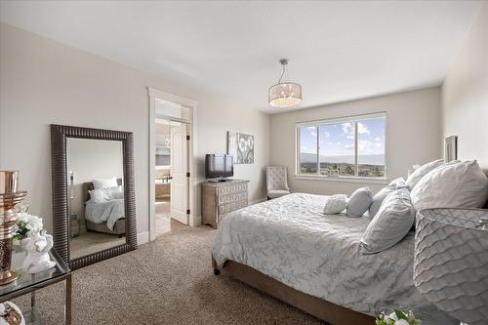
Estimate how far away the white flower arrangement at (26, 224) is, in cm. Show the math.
Endpoints: (14, 226), (43, 226)
Physical size ≈ 20.0 cm
Size in the image = 43 - 14 = 29 px
Focal length ≈ 210 px
Distance from the camera = focal length × physical size / size in the image = 210 × 20.0 / 29 = 144.8 cm
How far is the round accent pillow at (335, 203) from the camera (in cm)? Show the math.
Endpoints: (325, 204), (347, 204)
Physical size ≈ 24.5 cm
Size in the image = 347 - 325 = 22 px
Distance from the camera = focal length × physical size / size in the image = 210 × 24.5 / 22 = 233.9 cm
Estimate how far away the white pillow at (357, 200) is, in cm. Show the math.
Endpoints: (367, 187), (350, 217)
Physical size ≈ 36.2 cm
Size in the image = √((367 - 350)² + (217 - 187)²) = 34 px
Distance from the camera = focal length × physical size / size in the image = 210 × 36.2 / 34 = 223.6 cm
